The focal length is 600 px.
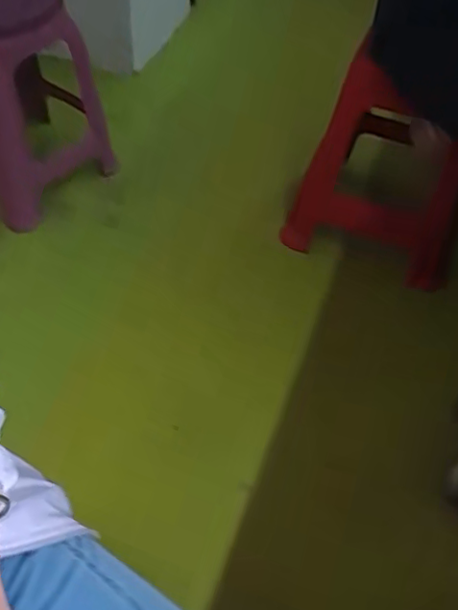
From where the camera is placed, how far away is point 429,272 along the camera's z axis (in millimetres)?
1539

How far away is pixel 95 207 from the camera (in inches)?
63.14

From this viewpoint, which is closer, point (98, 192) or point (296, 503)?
point (296, 503)

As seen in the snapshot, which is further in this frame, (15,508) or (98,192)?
(98,192)

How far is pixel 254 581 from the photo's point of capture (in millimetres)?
999

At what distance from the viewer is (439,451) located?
3.446 feet

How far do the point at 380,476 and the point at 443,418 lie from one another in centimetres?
18.4

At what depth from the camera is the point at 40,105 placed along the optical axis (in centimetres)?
150.8

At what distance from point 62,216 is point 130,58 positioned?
2.133 ft

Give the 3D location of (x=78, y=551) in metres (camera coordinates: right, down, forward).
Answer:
(-0.119, 0.195, 0.462)

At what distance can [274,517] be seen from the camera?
1.00 m

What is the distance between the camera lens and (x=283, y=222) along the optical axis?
1.45 metres

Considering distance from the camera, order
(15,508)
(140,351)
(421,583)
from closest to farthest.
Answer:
1. (15,508)
2. (421,583)
3. (140,351)

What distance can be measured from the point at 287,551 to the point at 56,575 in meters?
0.62

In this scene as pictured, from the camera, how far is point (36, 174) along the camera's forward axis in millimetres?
1355

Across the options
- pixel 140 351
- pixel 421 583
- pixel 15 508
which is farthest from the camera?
pixel 140 351

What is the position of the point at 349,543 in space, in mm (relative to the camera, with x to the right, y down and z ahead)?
(187, 374, 947)

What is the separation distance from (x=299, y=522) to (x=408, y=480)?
19.4 cm

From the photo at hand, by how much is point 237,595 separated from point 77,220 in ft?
3.13

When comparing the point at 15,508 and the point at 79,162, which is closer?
the point at 15,508

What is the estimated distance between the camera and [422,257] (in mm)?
1472

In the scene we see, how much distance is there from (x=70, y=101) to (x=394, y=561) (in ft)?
4.03

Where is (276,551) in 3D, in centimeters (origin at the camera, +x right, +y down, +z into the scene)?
(7.7, 41.0, 99.4)
